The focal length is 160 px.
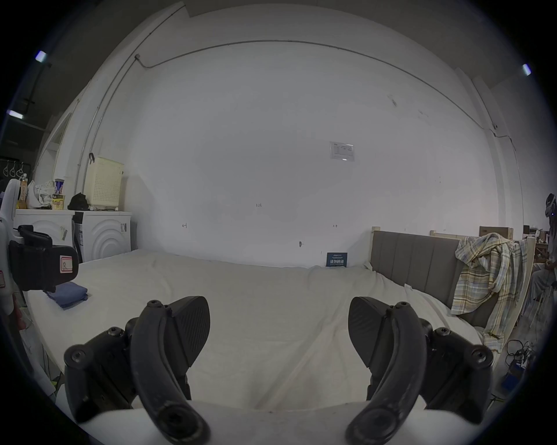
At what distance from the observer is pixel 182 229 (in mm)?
1282

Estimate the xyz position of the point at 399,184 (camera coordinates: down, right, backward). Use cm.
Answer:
(-35.7, 114.9, -126.6)

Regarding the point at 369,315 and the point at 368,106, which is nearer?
the point at 369,315

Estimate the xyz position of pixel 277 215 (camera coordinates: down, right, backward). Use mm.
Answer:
(-58, -5, -1277)

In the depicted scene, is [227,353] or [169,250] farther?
[169,250]

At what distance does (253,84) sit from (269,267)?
1.715 meters

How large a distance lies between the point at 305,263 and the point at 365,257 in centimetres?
53.9

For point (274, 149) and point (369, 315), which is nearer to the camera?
point (369, 315)

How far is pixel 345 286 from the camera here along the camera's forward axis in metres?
0.800

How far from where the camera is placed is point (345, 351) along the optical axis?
33.9 cm

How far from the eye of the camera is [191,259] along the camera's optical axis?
1123 mm

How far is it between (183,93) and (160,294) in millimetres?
1977

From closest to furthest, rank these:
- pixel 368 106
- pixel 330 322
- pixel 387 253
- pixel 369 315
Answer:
1. pixel 369 315
2. pixel 330 322
3. pixel 387 253
4. pixel 368 106

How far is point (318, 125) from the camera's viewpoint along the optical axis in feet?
4.161

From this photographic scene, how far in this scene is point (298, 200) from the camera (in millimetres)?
1278

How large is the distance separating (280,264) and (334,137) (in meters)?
1.176

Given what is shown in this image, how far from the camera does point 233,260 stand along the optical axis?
4.178 feet

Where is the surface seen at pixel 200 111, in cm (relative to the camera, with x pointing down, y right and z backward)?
(-109.1, -76.1, -126.6)

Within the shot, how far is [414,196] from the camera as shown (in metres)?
1.264

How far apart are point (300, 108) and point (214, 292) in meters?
1.563

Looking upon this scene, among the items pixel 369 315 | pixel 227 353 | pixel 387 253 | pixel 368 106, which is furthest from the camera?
pixel 368 106

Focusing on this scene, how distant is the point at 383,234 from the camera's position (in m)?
1.030

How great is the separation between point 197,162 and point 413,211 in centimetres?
208.0
